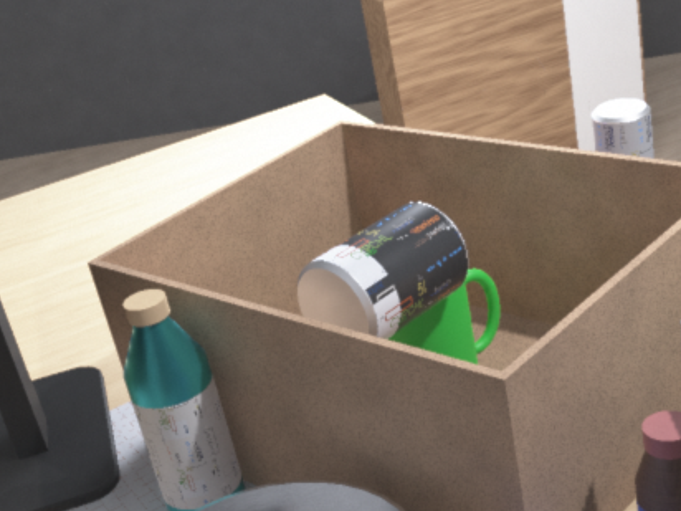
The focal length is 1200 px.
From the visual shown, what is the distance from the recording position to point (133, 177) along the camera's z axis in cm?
160.5

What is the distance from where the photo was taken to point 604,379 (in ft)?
2.50

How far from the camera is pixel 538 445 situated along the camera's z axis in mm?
715

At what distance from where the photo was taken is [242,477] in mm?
919

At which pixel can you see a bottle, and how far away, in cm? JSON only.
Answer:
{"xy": [678, 506], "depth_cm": 67.9}
